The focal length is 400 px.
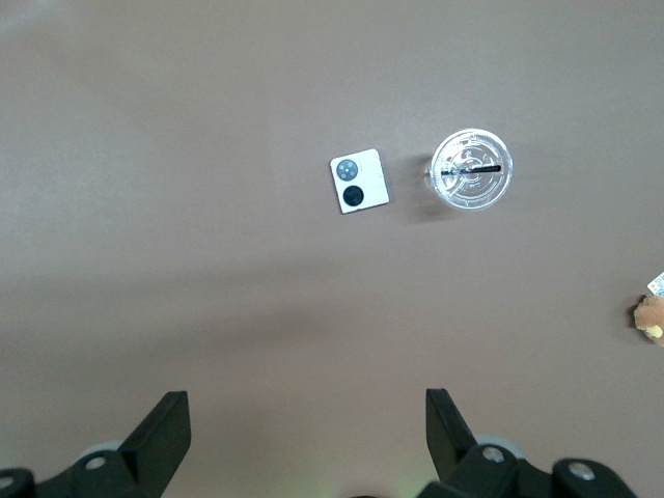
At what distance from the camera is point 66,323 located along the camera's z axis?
0.671 meters

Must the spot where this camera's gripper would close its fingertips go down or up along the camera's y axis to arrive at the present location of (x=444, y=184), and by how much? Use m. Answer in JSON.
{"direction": "up", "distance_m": 0.140}

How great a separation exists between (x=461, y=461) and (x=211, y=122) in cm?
61.4

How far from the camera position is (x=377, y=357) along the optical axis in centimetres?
66.2

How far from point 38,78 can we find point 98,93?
0.314ft

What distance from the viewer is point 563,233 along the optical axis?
625mm

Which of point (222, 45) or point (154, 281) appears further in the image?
point (154, 281)

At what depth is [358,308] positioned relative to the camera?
0.652 m

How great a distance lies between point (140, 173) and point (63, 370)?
0.368m

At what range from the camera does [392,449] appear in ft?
2.245

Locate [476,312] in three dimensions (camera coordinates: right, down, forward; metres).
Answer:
(0.229, 0.100, 0.647)

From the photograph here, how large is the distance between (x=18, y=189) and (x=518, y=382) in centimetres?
87.6

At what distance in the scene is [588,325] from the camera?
25.34 inches

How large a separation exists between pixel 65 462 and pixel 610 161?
1.041 m

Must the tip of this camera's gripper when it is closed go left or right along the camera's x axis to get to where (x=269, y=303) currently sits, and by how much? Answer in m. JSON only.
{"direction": "left", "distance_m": 0.096}

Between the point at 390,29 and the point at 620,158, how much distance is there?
400 millimetres

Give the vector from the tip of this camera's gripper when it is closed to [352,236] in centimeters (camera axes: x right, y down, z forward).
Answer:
(3.9, -8.3, 47.2)

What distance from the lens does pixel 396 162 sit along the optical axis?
0.618 meters

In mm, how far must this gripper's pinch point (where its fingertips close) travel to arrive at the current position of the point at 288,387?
543

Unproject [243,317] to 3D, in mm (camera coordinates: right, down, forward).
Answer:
(-150, 111, 660)

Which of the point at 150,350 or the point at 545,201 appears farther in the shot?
the point at 150,350

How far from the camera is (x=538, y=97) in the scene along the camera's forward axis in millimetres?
598

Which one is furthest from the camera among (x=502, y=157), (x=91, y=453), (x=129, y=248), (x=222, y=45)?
(x=129, y=248)

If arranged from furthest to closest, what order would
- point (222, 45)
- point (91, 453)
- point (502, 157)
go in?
1. point (222, 45)
2. point (502, 157)
3. point (91, 453)

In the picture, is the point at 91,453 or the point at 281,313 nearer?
the point at 91,453

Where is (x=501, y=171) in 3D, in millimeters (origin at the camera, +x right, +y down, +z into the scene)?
(200, -94, 479)

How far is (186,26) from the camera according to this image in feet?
1.979
